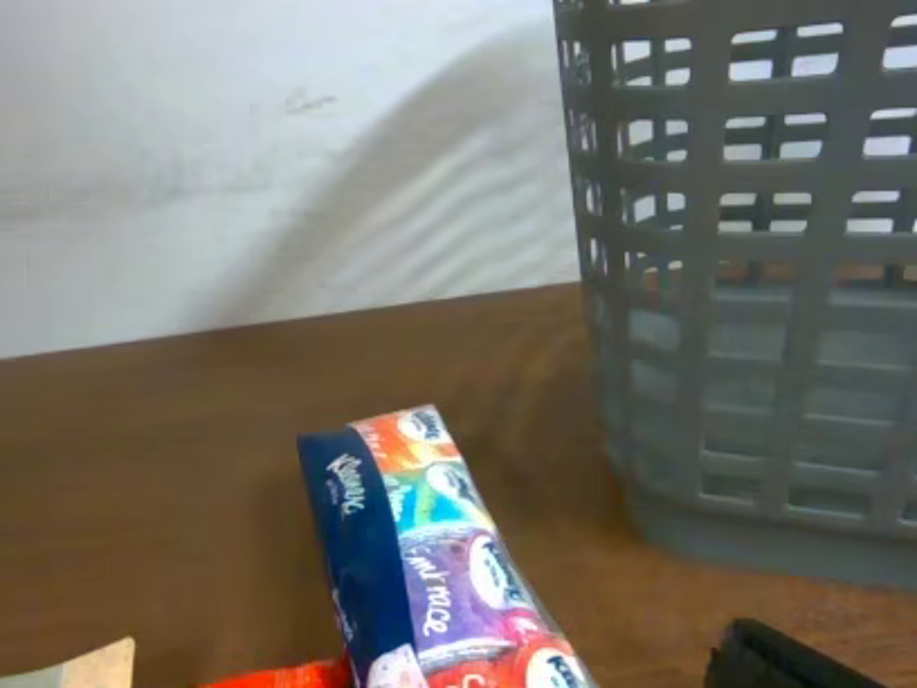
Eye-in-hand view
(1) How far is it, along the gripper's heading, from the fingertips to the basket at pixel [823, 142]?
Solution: 0.142 meters along the approach axis.
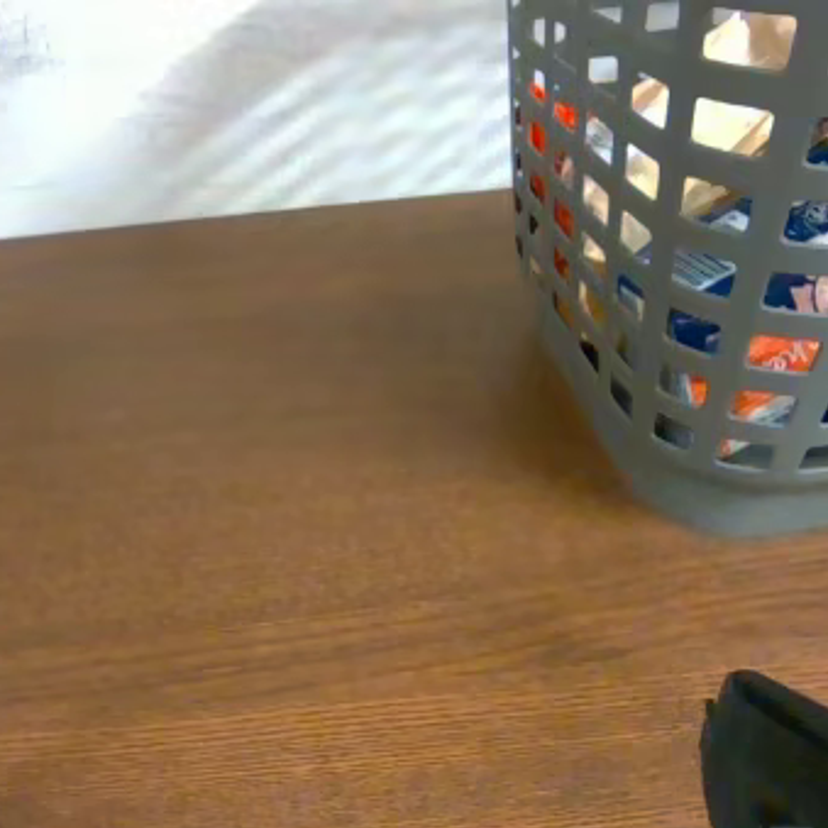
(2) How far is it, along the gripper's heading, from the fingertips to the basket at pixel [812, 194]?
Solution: 0.154 meters along the approach axis.
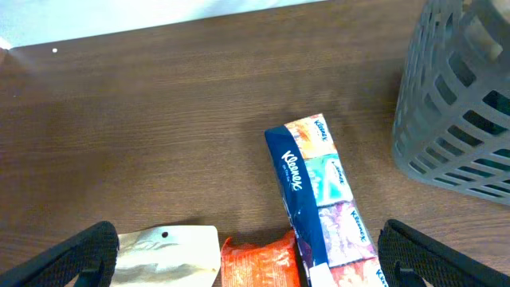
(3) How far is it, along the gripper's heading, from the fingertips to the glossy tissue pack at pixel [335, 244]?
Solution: 0.106 meters along the approach axis.
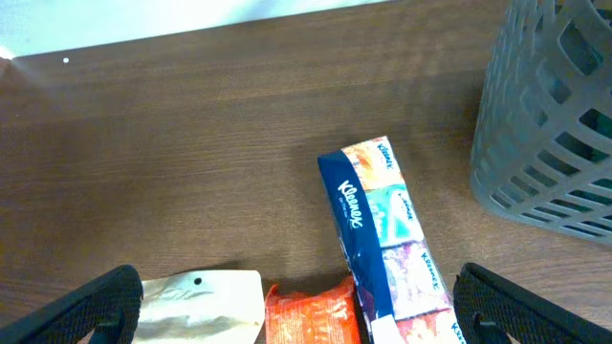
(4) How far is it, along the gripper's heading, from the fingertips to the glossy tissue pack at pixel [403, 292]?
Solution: 0.106 meters along the approach axis.
